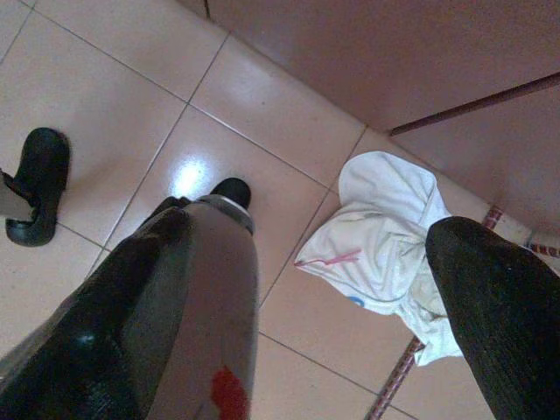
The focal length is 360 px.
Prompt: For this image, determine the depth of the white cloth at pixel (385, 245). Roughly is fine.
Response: 64 centimeters

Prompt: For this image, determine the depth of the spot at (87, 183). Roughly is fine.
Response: 62 centimeters

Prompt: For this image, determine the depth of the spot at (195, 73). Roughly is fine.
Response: 60 centimeters

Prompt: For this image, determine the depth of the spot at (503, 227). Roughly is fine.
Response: 68 centimeters

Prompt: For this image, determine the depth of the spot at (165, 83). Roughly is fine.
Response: 60 centimeters

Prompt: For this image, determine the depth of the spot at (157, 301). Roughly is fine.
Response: 7 centimeters

